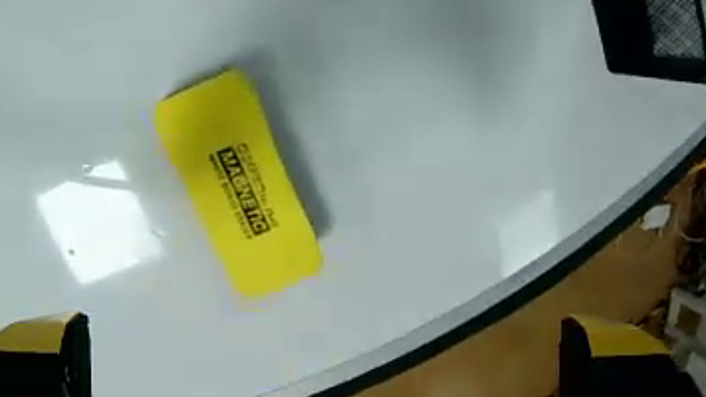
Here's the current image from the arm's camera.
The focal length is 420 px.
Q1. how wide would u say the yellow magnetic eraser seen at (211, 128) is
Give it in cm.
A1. 4.6 cm.

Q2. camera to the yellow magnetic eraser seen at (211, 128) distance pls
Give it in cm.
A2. 18.6 cm.

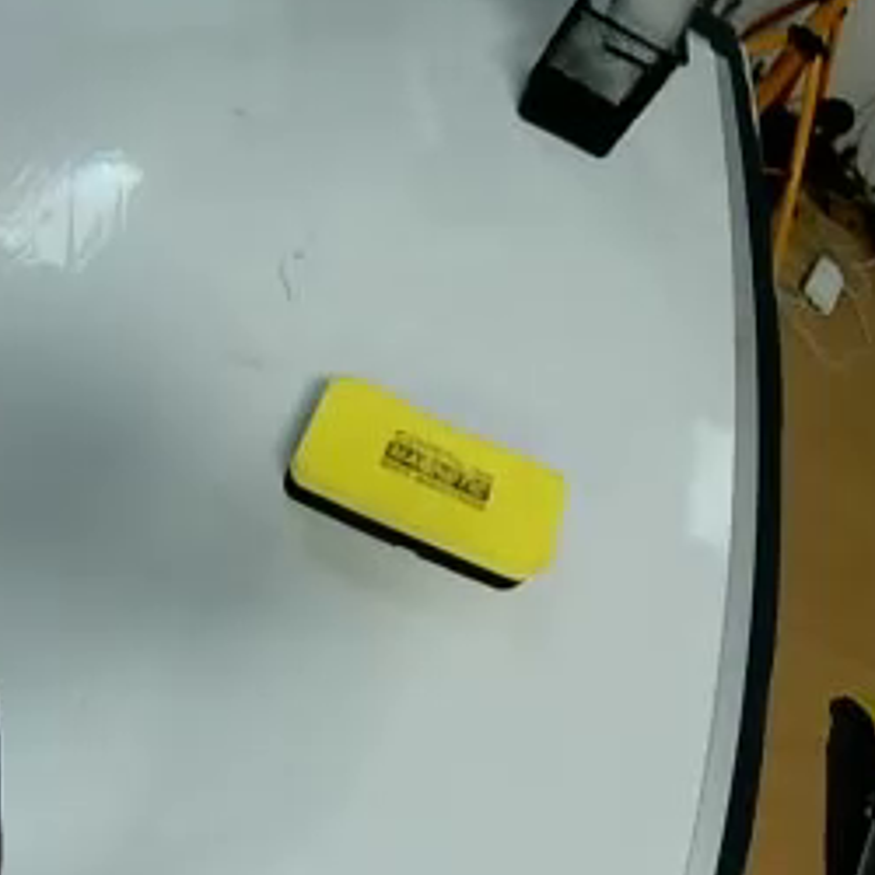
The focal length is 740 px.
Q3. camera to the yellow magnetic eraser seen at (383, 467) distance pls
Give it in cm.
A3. 28.9 cm.

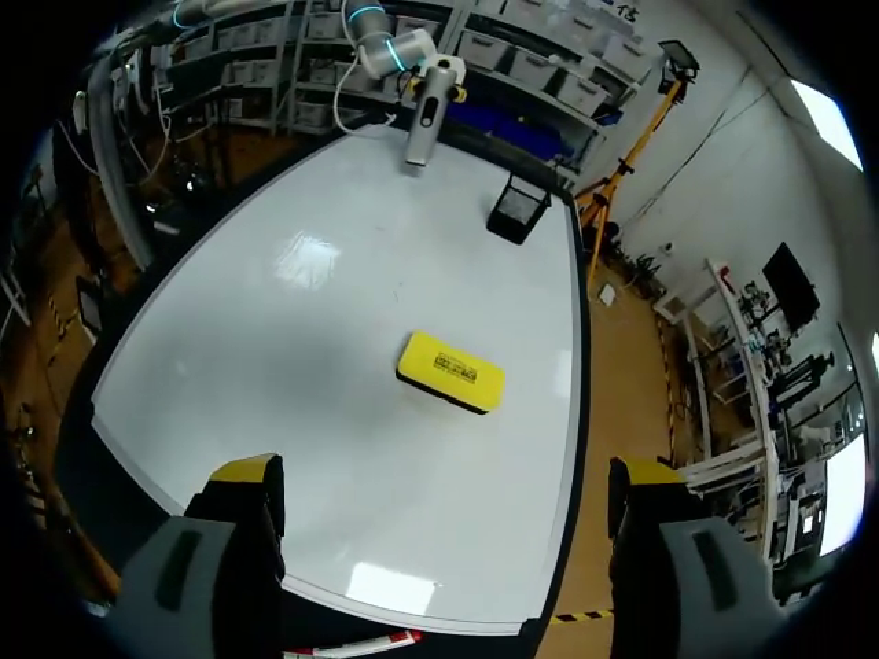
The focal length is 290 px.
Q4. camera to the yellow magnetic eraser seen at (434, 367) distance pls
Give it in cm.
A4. 28.9 cm.

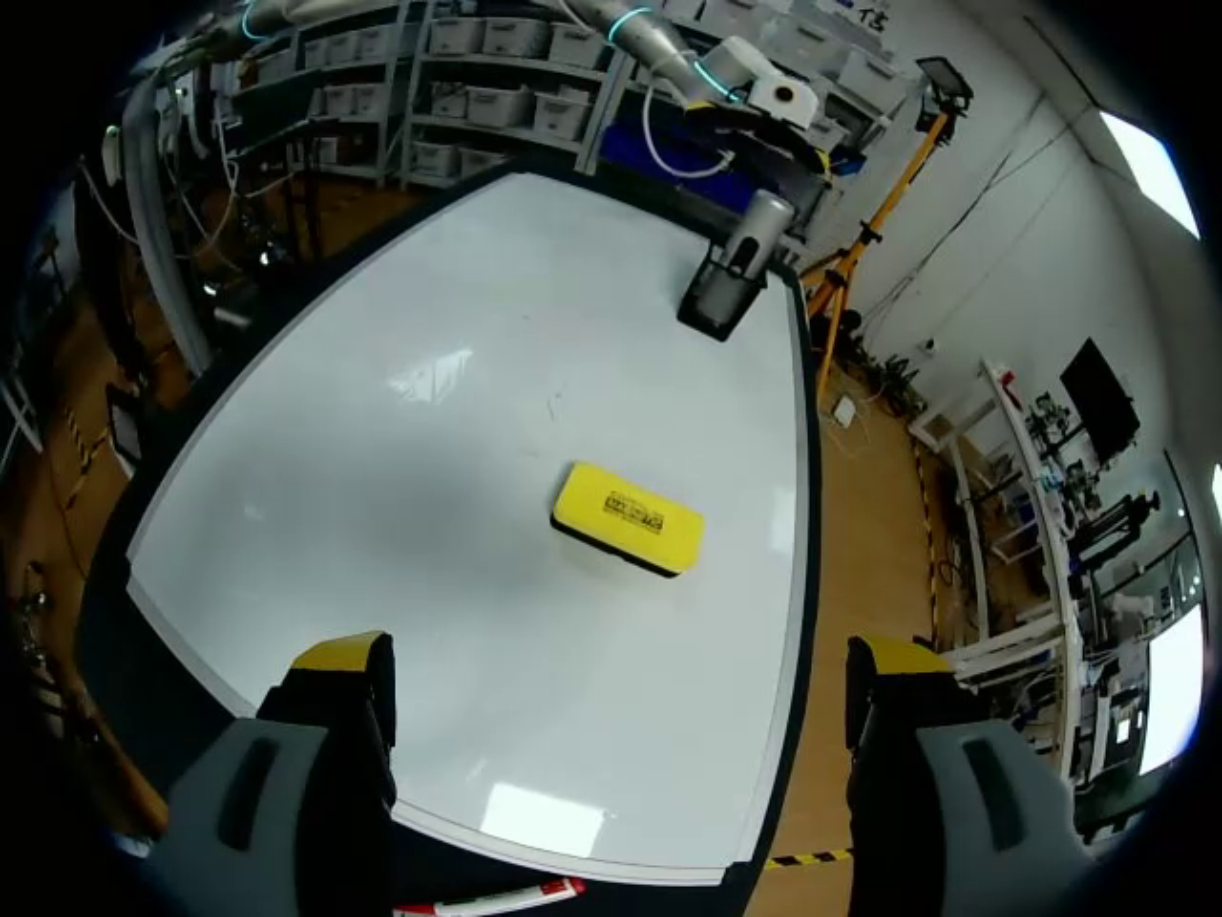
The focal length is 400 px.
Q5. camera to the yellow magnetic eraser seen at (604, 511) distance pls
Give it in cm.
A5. 28.9 cm.

